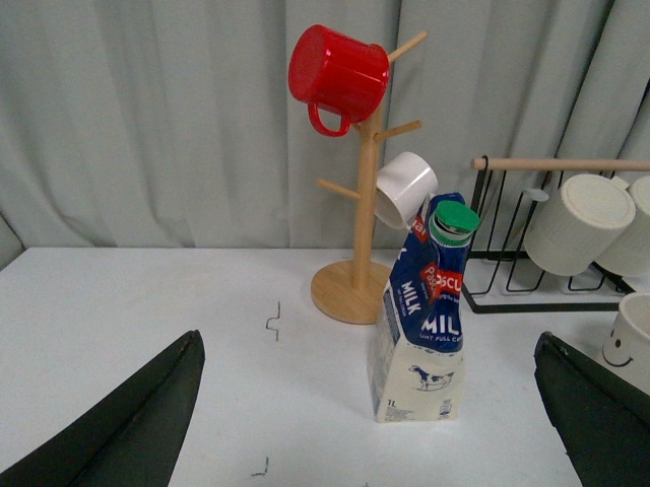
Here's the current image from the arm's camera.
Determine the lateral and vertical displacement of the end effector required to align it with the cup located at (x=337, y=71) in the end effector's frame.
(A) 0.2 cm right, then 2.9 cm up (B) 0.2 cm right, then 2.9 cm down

A

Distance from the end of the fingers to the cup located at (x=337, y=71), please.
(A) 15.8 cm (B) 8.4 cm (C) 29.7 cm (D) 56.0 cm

C

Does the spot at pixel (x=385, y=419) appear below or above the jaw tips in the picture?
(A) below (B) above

A

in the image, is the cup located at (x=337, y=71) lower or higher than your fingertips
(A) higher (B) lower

A

